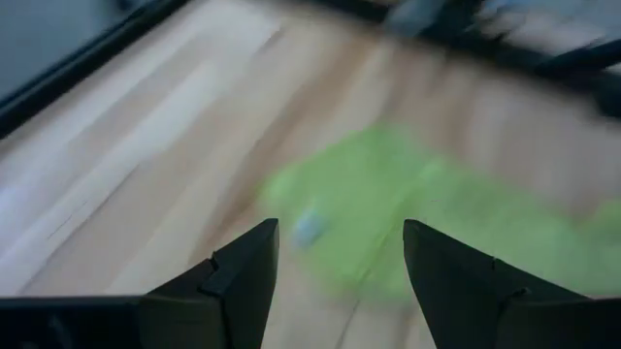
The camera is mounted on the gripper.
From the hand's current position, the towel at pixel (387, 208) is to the right.
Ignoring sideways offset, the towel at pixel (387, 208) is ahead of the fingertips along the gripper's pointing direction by 16.5 cm.
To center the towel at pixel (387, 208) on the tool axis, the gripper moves 5.7 cm to the right and 7.0 cm down.
